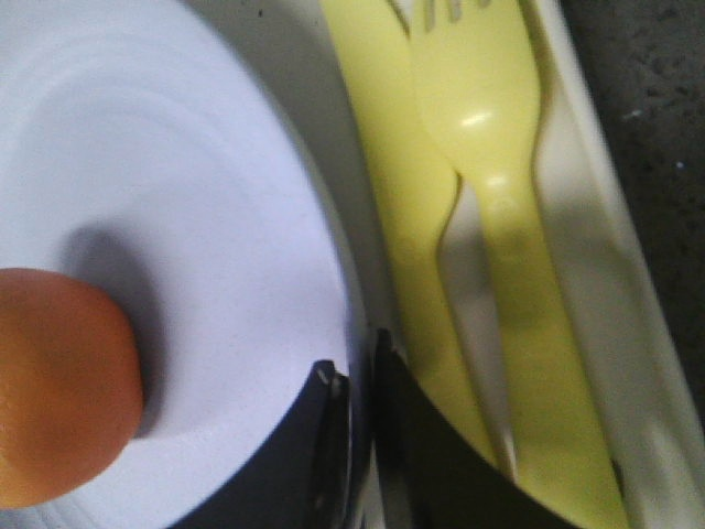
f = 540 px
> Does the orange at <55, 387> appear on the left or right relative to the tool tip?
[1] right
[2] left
2
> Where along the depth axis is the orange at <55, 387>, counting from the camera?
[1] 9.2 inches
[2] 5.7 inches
2
